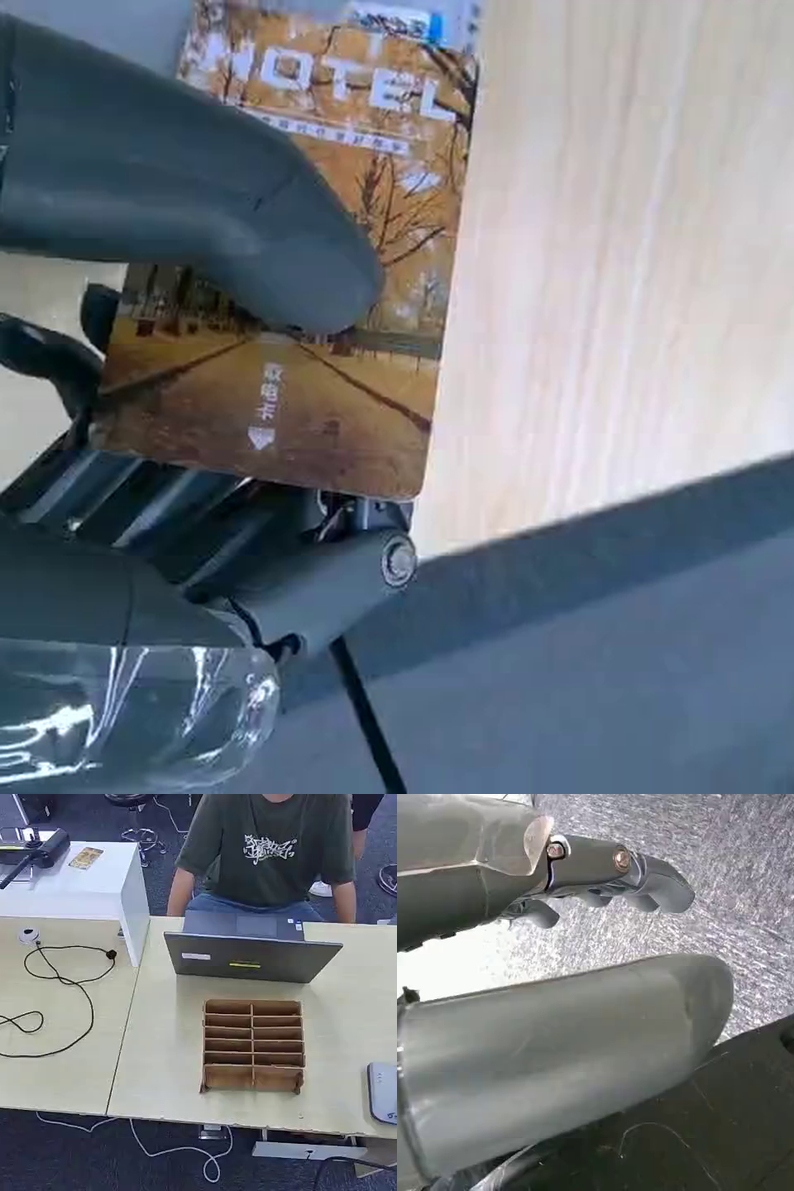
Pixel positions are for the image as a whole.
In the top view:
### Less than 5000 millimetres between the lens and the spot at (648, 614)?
yes

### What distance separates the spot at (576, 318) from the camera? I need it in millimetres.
around 243 millimetres

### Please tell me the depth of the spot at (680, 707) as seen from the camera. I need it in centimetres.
around 216.5 centimetres

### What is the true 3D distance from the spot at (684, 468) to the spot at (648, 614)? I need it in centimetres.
around 172.8 centimetres

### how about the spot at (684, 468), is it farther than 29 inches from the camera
no

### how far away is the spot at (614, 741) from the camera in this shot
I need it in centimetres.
around 212.8 centimetres

